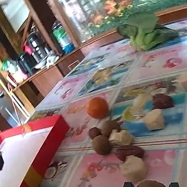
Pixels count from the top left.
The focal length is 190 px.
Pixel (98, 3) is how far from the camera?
1.380 m
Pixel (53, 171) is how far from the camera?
0.249 m
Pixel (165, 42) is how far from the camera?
0.448 m
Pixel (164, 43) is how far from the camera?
0.448 m
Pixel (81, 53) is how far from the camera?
1.609 m
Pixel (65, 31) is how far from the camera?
1.560 m
